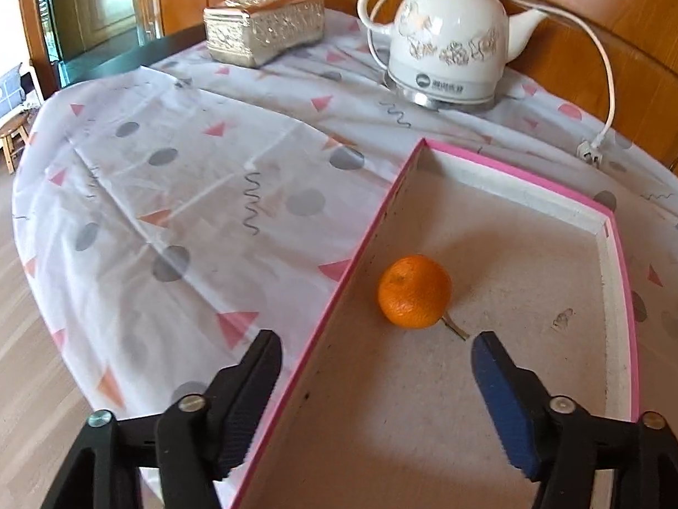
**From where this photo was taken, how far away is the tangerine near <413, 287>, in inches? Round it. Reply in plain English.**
The distance from the camera to the tangerine near <413, 287> is 7 inches.

